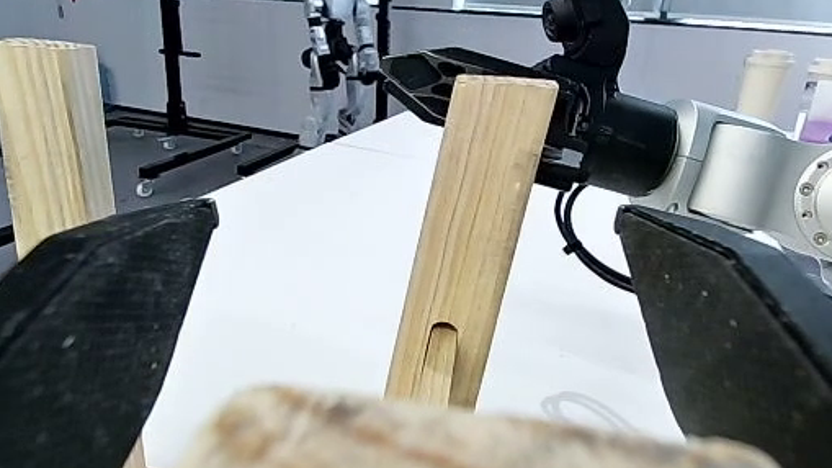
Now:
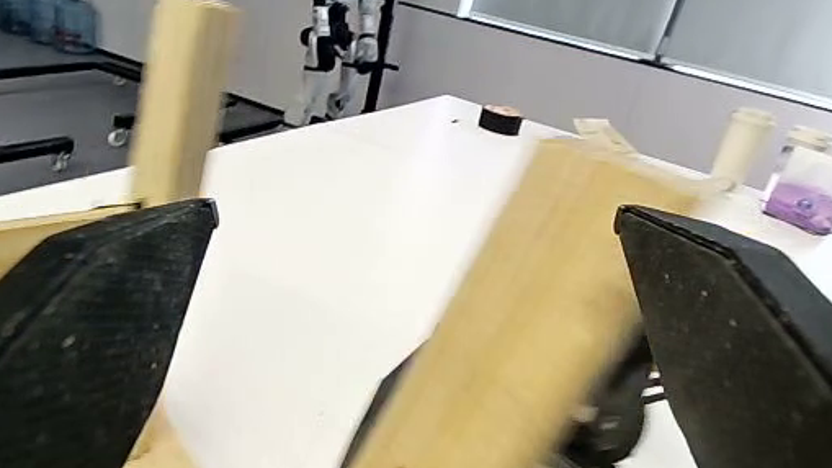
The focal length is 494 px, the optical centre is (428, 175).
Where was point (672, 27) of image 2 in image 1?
out of view
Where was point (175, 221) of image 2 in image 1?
on the gripper
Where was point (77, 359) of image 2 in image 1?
on the gripper
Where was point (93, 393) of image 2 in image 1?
on the gripper
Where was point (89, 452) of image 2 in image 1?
on the gripper
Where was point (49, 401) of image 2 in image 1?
on the gripper
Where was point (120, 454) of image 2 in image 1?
on the gripper
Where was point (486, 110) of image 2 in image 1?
hidden
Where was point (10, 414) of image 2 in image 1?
on the gripper
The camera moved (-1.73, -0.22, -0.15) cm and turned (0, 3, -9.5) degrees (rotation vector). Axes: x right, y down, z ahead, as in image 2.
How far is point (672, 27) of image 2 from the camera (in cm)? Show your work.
In image 1: out of view, so can't triangulate
Depth by eye ≈ 210.7 cm
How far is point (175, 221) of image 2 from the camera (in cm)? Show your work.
In image 1: it moves with the camera, so can't triangulate
Depth by eye ≈ 8.6 cm
